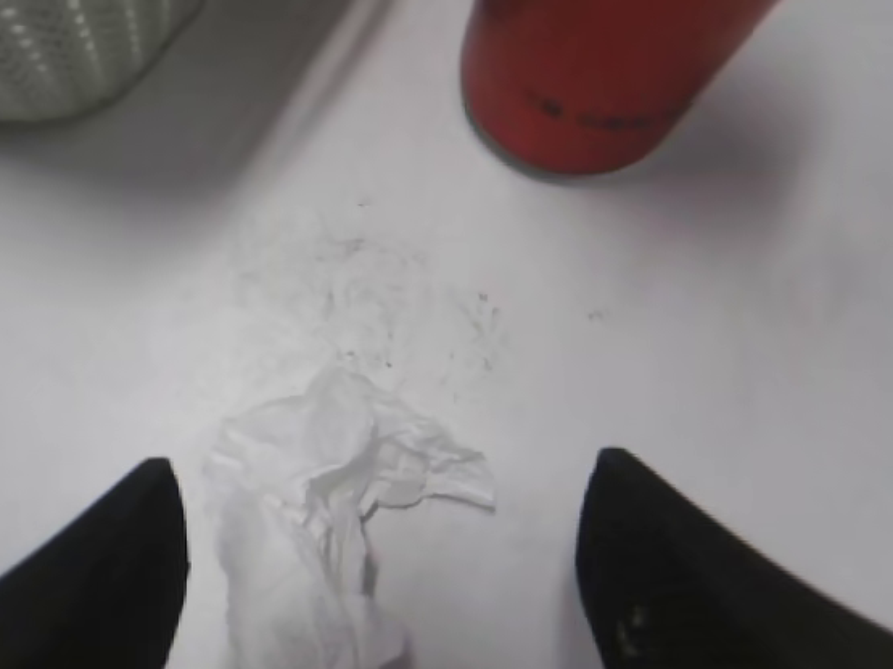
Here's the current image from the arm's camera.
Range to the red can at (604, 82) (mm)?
146 millimeters

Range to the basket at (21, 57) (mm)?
138 millimeters

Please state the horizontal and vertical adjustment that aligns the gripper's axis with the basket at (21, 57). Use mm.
62 millimeters to the left, 63 millimeters up

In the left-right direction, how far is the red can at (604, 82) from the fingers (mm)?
41 millimeters to the right

